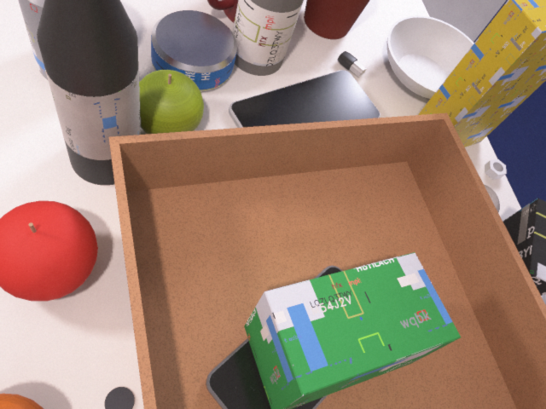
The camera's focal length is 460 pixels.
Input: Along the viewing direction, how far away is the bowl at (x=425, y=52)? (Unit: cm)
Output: 57.5 centimetres.
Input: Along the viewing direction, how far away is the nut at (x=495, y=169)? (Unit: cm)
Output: 51.6 centimetres.
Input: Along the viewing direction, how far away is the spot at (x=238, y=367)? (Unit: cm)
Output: 34.2 centimetres.
